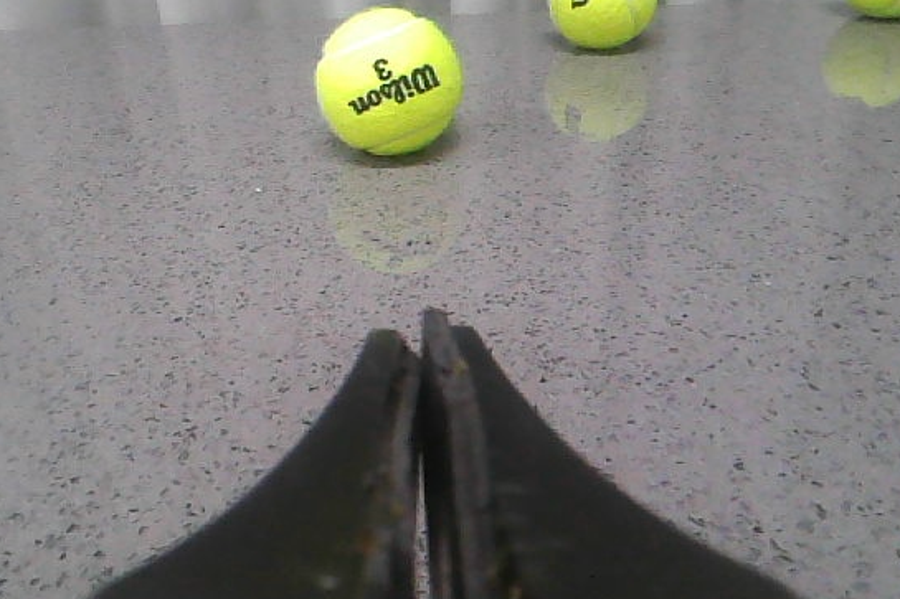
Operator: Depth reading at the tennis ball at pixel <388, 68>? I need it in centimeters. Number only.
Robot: 35.6
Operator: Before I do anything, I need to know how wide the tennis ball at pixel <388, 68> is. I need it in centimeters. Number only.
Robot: 6.6
